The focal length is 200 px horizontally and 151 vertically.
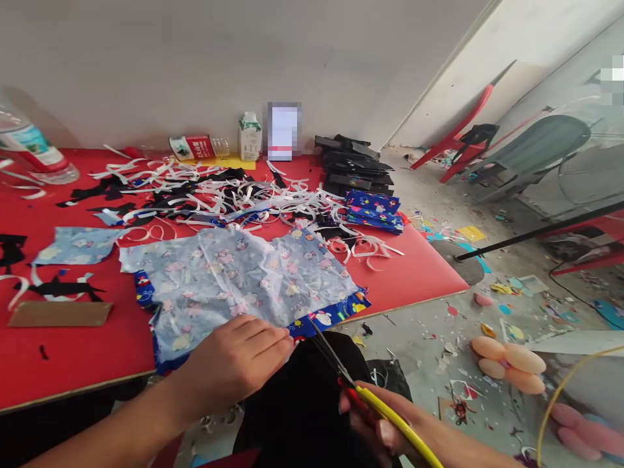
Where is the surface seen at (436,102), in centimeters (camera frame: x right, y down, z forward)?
(115.0, -165.2, 212.4)

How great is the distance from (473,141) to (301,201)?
2.290 m

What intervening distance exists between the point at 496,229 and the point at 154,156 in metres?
2.575

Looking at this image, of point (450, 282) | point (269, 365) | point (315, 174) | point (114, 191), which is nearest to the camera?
point (269, 365)

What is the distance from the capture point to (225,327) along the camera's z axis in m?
0.224

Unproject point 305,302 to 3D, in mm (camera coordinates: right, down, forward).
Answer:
(-12, 137, 304)

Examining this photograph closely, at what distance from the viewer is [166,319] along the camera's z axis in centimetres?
23.8

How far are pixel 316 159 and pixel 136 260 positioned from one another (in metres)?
0.567

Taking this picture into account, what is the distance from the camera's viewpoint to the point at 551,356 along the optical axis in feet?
4.065

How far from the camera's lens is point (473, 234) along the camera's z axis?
1834mm

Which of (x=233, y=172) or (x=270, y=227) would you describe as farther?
(x=233, y=172)

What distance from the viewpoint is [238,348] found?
0.647 feet

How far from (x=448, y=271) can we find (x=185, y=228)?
0.536m

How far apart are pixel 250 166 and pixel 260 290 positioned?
0.421 metres

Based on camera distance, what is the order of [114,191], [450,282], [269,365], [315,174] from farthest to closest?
[315,174]
[450,282]
[114,191]
[269,365]

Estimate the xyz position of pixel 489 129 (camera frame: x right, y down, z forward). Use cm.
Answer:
(139.1, -111.2, 185.2)

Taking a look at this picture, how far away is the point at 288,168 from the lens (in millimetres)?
567

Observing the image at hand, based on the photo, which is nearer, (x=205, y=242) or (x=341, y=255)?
(x=205, y=242)

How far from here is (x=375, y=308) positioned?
0.348 meters

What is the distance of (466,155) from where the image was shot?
6.992 feet

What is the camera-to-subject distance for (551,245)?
226.5cm

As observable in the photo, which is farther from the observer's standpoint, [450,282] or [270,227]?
[450,282]

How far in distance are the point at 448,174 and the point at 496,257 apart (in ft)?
3.521
